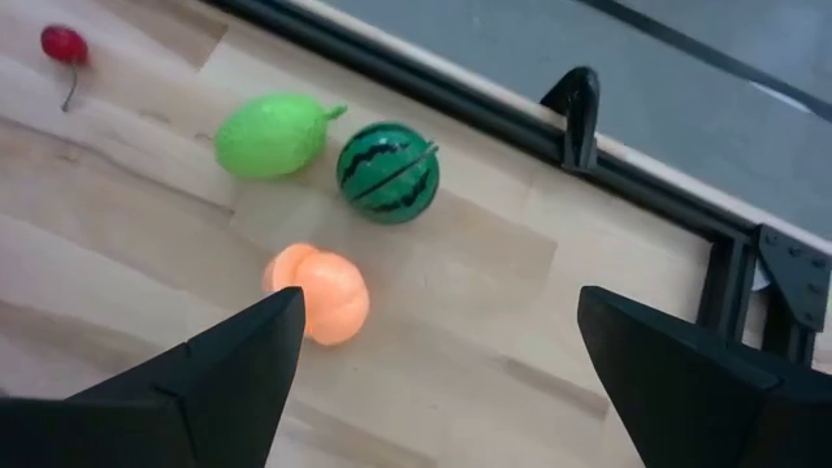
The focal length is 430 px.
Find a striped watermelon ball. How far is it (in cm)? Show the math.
Position in the image: (388, 164)
Edges: (347, 145), (430, 200)
Size in pixels = √((430 - 347)² + (200 - 145)²) = 100 px
Physical size ≈ 5.7 cm
Depth = focal length · physical size / size in pixels = 430 · 5.7 / 100 = 24.5 cm
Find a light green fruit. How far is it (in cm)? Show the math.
Position in the image: (269, 138)
Edges: (215, 136), (325, 136)
Size in pixels = 325 - 215 = 110 px
Physical size ≈ 6.4 cm
Depth = focal length · physical size / size in pixels = 430 · 6.4 / 110 = 25.0 cm
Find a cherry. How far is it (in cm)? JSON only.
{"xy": [61, 40], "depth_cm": 26.2}
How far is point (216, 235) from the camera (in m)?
0.267
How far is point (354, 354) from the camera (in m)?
0.264
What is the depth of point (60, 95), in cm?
27.1
